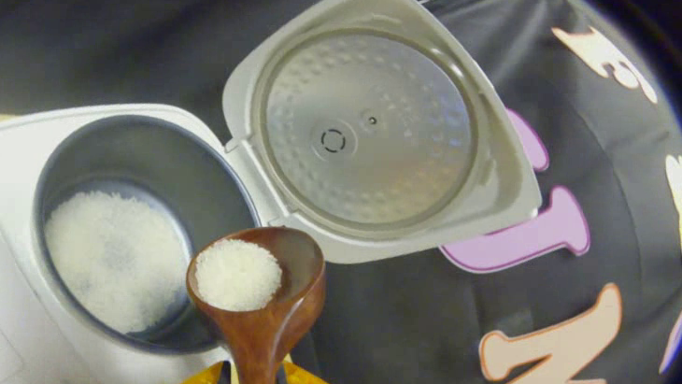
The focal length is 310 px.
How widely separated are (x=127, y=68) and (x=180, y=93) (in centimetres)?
12.7

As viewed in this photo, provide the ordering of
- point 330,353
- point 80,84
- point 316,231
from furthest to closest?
point 330,353 → point 80,84 → point 316,231

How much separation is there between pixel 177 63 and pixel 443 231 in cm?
52.2

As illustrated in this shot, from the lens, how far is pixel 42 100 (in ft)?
1.02

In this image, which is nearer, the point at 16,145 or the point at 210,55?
the point at 16,145

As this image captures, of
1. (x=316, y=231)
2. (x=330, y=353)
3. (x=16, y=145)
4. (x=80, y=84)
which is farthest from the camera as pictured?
(x=330, y=353)

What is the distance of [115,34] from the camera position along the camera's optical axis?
0.31 m

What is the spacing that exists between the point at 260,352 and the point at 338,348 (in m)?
0.51

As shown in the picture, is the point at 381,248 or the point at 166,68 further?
the point at 166,68

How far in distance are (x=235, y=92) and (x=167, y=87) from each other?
1.170 ft

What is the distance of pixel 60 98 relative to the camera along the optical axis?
338 millimetres

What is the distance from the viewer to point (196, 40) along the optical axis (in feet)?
1.38

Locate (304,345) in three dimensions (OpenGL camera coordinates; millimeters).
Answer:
(-62, -367, -560)

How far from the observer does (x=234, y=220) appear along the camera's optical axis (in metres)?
0.25

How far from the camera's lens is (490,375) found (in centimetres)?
38.1

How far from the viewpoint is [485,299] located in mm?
436

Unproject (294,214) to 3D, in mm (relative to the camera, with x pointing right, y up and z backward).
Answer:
(-39, -22, -253)

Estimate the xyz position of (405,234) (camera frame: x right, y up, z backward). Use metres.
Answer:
(0.050, -0.034, -0.222)

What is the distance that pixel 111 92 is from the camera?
0.41 m

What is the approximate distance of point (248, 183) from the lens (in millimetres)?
254

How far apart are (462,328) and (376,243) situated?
0.35 meters

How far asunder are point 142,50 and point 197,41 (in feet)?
0.32

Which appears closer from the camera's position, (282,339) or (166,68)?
(282,339)
